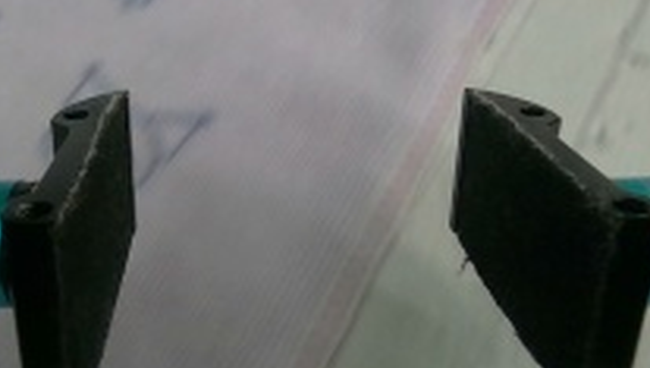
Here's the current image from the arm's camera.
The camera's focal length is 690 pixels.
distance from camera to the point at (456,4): 0.15 meters.
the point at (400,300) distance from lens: 0.12 meters.
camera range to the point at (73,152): 0.08 meters.
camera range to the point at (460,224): 0.12 meters.
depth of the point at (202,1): 0.14 meters.
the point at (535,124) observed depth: 0.09 meters.
